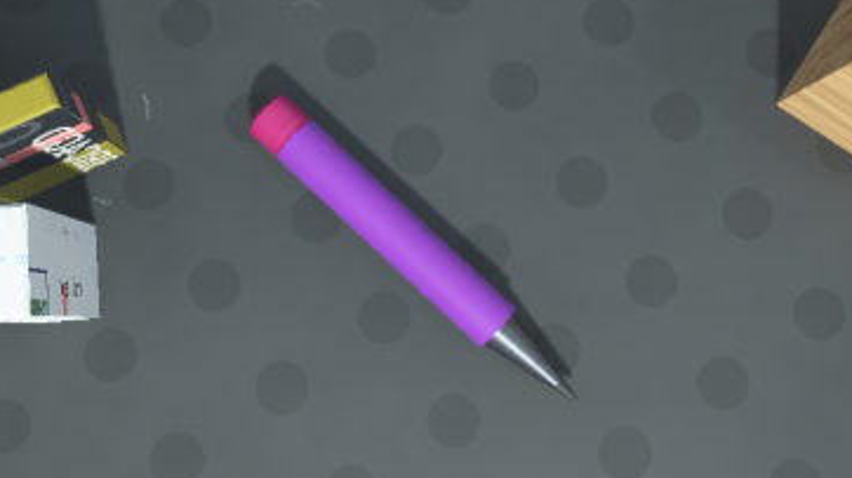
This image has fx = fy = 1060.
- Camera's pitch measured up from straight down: 5 deg
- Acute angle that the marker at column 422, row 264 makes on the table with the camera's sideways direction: 43 deg
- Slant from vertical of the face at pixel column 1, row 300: 90 deg
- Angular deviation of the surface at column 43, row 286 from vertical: 0 deg
